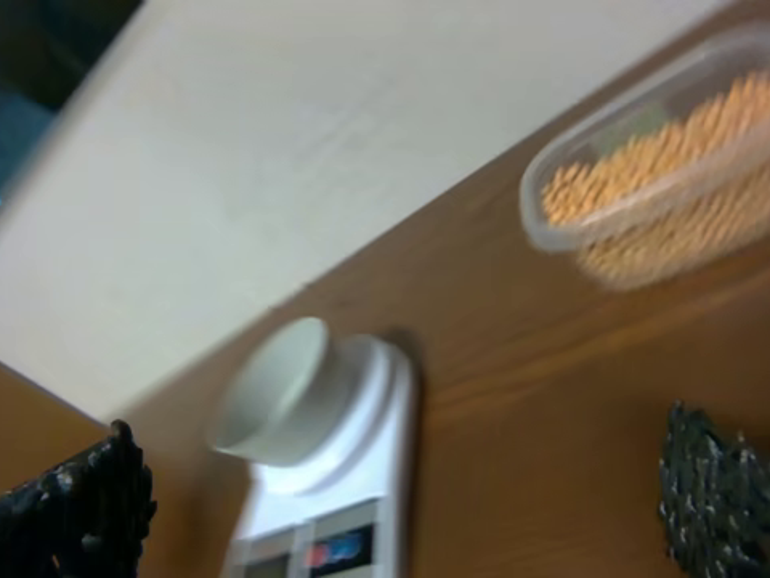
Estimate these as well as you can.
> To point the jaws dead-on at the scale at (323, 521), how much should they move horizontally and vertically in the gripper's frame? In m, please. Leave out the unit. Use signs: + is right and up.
(-0.045, -0.207)
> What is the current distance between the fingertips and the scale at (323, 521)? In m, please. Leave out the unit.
0.272
